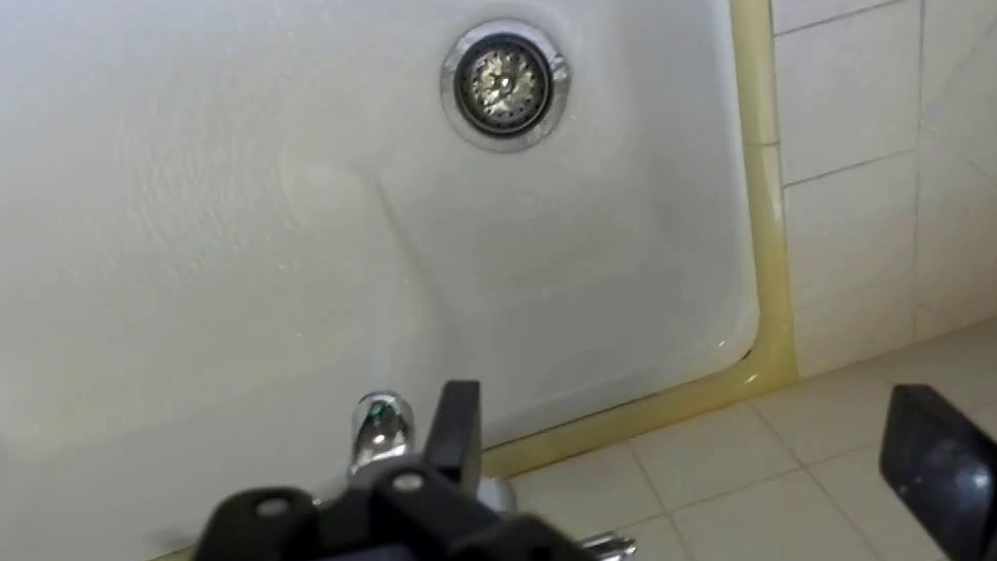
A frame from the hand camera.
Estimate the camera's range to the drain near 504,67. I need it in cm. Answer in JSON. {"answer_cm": 64.9}
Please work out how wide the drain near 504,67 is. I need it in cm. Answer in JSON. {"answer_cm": 10.9}
